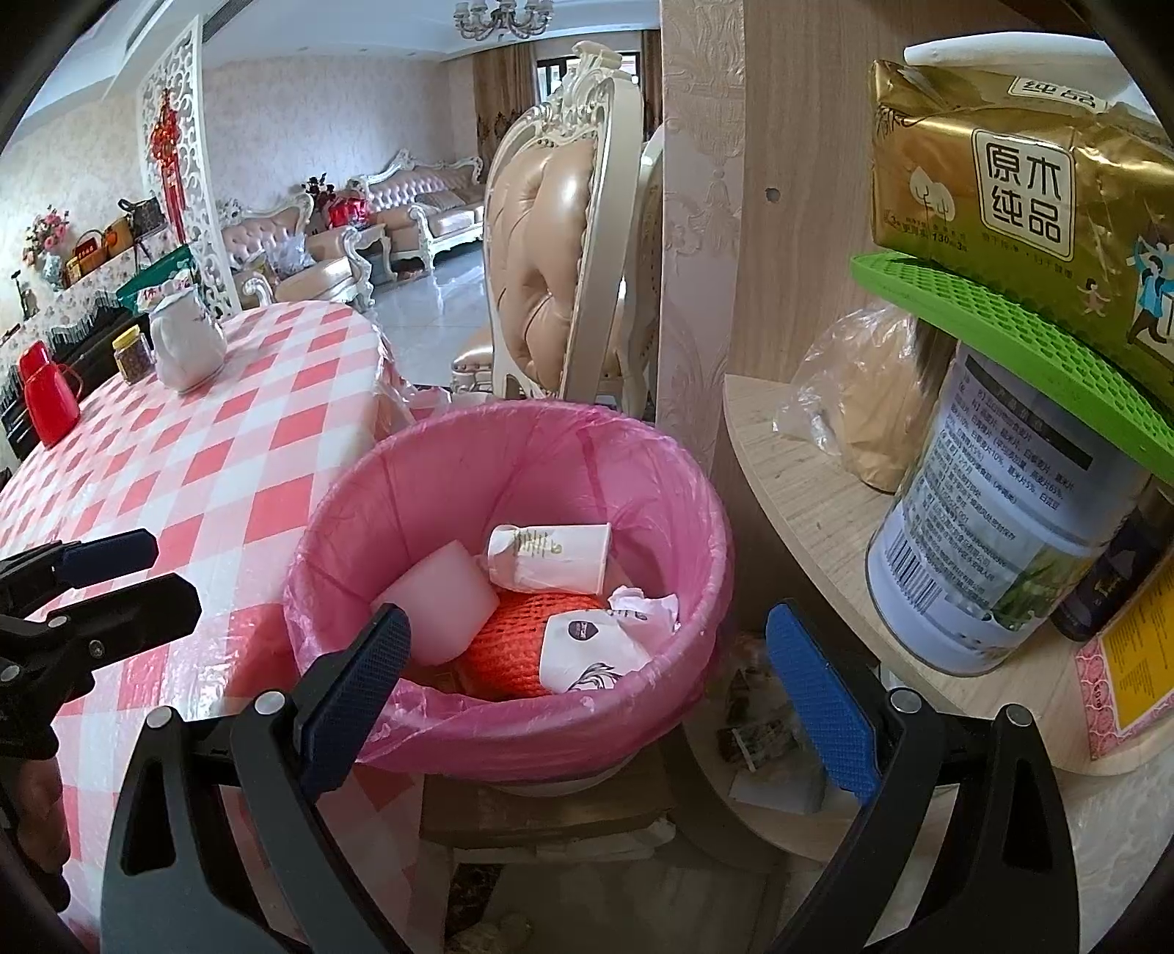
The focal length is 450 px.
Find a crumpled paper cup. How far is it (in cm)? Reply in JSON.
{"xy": [552, 557], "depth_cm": 30.9}
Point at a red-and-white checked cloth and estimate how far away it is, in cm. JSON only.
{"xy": [221, 440], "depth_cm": 34.3}
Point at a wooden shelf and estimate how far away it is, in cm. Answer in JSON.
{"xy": [806, 508], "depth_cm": 21.3}
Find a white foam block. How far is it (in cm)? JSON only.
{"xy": [440, 613], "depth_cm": 28.5}
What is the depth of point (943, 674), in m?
0.133
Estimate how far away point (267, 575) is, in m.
0.221
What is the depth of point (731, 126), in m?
0.217
